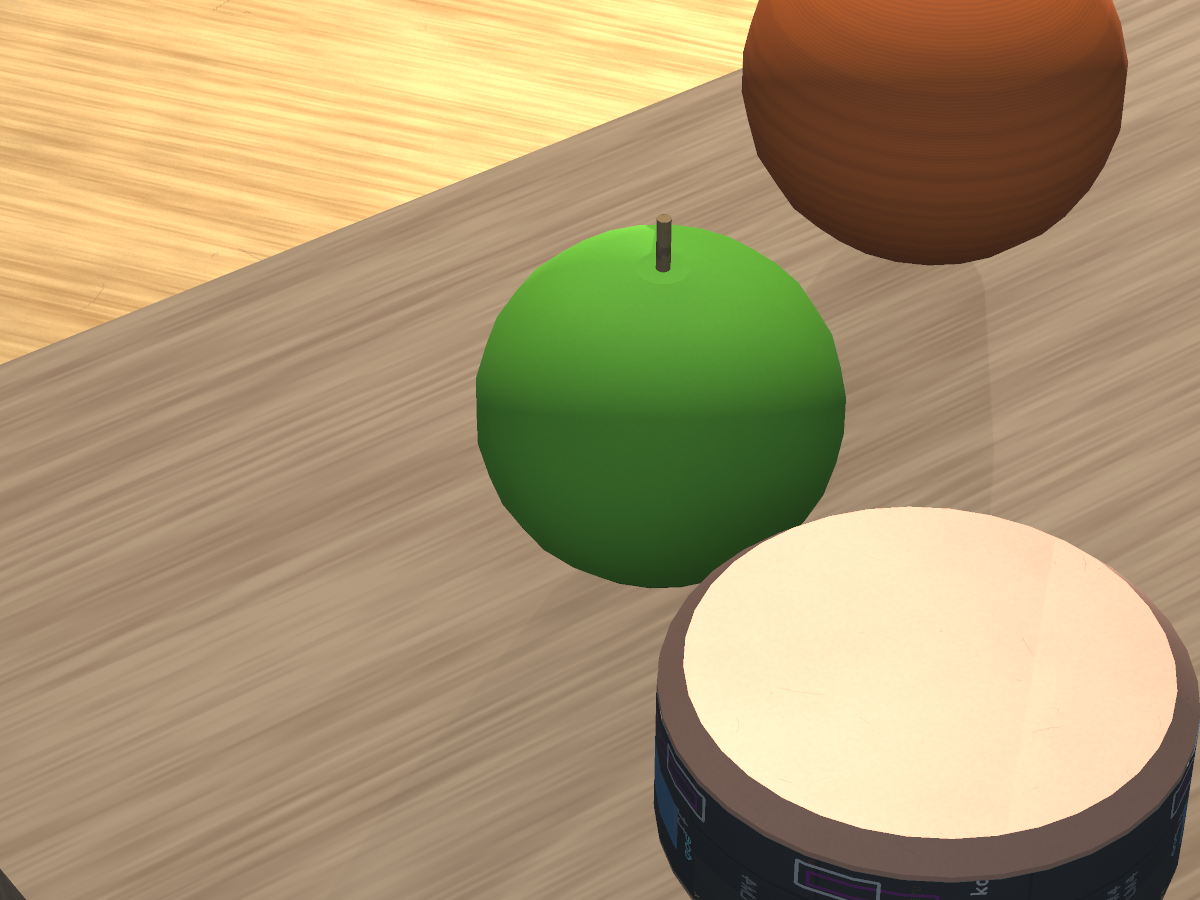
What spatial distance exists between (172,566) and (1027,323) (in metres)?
0.173

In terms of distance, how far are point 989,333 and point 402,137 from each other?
0.680 meters

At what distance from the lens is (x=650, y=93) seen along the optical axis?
138.1 cm

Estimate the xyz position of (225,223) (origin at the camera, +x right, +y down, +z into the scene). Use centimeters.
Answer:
(-13.4, -8.1, 131.4)

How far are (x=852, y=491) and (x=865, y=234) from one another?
0.058 metres

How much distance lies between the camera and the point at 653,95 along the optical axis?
1.380 meters

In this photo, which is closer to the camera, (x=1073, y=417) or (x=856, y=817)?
(x=856, y=817)

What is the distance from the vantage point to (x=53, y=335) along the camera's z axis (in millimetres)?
1261

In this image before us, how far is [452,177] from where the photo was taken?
1337 mm

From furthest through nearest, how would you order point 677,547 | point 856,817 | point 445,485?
point 445,485 > point 677,547 > point 856,817

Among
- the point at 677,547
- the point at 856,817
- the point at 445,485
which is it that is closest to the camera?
the point at 856,817

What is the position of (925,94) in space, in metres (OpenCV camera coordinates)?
(0.059, -0.065, 0.671)

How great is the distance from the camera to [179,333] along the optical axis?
2.289 feet

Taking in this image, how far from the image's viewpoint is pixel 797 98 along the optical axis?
684mm

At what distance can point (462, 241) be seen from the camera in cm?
72.2

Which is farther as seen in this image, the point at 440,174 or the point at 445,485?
the point at 440,174

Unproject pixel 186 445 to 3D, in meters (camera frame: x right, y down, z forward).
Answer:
(-0.075, -0.001, 0.671)

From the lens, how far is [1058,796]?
0.552m

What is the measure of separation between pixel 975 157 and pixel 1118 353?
5.0cm

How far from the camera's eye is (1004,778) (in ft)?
1.820

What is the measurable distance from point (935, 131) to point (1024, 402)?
53 mm

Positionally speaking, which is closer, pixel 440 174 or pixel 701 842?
pixel 701 842

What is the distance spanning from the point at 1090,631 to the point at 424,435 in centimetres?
14.7
